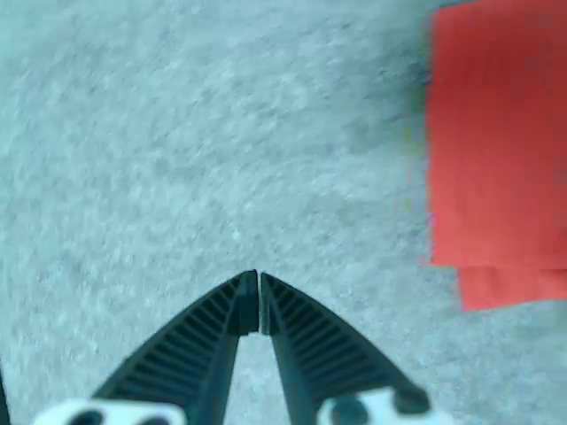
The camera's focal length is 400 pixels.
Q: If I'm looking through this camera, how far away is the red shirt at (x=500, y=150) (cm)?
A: 21.5 cm.
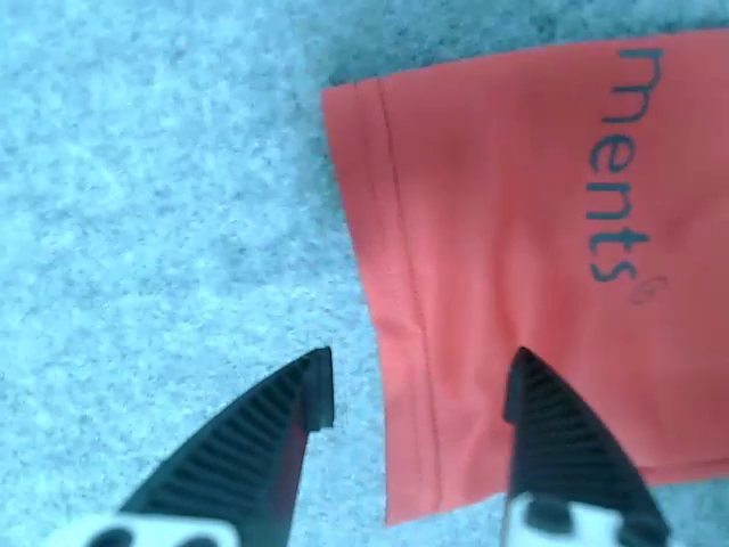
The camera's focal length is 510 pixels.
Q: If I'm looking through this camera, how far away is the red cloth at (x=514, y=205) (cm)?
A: 15.1 cm.
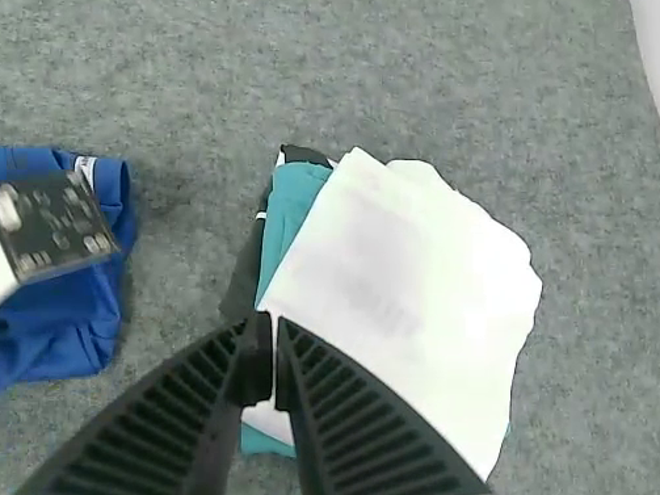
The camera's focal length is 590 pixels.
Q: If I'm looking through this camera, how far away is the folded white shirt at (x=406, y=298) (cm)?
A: 33.1 cm.
